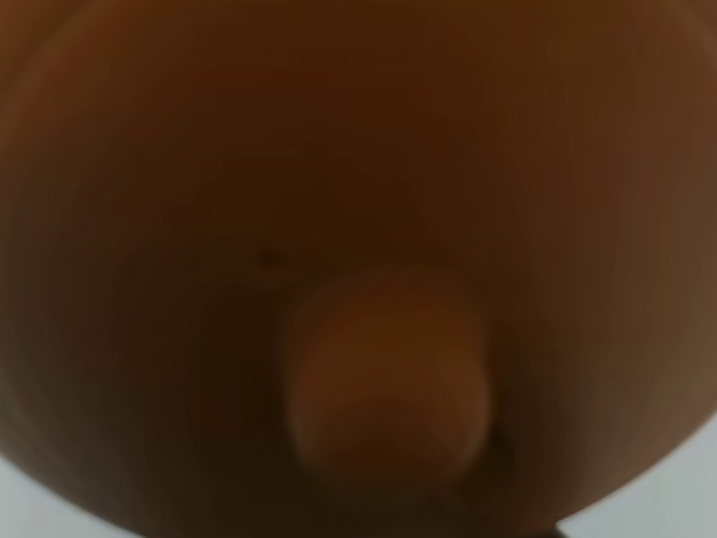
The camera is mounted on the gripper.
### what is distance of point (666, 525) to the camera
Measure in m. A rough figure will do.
Roughly 0.20m.

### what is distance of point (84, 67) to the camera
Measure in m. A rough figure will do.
Roughly 0.07m.

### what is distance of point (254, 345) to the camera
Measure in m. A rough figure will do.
Roughly 0.07m.

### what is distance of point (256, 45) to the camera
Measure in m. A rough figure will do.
Roughly 0.07m.

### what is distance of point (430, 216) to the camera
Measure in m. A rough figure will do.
Roughly 0.07m.

